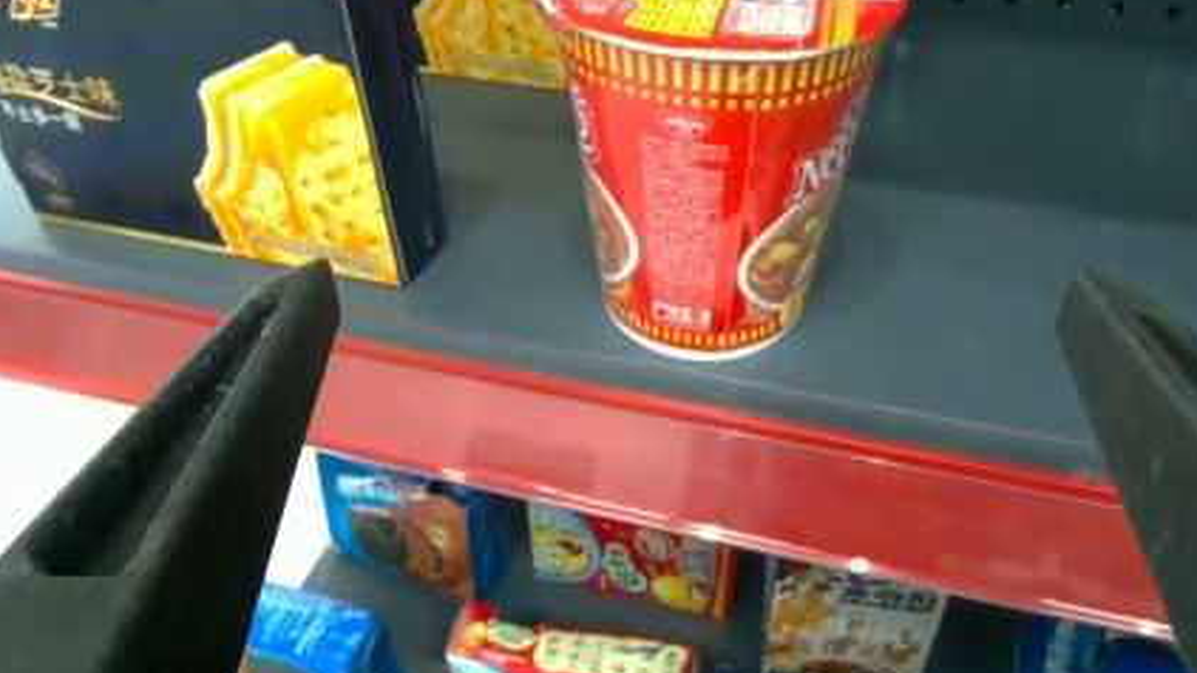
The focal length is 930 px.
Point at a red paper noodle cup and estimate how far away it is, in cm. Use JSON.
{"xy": [716, 126], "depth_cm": 21.2}
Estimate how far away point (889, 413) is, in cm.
25.0
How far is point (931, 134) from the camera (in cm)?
36.7
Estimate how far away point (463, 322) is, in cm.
28.1
